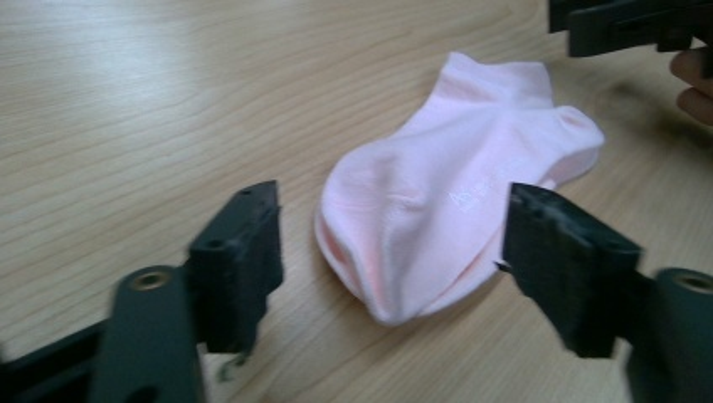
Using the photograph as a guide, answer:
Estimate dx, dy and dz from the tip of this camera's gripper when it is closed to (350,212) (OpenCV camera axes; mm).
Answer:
(-12, -4, 7)

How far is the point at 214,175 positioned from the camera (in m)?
0.148

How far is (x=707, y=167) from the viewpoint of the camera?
0.237 meters

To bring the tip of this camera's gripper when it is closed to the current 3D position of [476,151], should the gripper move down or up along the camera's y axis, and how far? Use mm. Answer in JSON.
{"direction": "up", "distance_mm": 31}

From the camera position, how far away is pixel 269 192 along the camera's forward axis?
0.298 ft

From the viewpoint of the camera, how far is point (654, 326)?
6.0 centimetres

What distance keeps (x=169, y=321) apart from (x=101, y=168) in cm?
11.1

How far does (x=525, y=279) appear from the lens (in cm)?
9.0

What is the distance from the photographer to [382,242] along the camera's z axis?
0.122 meters

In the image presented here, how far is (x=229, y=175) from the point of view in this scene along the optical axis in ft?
0.490

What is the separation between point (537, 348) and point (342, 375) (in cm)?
7.4

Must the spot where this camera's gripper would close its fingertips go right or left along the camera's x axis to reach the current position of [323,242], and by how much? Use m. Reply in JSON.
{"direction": "left", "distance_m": 0.021}

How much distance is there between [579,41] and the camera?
0.206 meters

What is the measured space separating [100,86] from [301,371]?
15.3 cm

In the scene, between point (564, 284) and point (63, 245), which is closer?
point (564, 284)

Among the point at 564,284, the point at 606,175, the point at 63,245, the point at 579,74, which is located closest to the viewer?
the point at 564,284

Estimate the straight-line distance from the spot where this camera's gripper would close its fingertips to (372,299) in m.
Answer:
0.024

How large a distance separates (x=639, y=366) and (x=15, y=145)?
198mm

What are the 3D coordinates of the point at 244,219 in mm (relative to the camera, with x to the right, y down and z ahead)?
(-23, 4, 76)

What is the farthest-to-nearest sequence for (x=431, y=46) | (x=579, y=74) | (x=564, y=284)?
(x=579, y=74) → (x=431, y=46) → (x=564, y=284)

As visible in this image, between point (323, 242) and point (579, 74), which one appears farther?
point (579, 74)

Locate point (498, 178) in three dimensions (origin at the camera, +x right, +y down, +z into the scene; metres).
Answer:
(0.064, -0.010, 0.165)

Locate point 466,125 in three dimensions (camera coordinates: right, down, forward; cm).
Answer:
(5.4, -3.8, 17.9)

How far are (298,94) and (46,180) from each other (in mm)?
111

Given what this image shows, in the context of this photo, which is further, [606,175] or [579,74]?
[579,74]

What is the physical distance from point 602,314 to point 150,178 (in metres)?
0.149

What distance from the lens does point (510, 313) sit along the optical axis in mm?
140
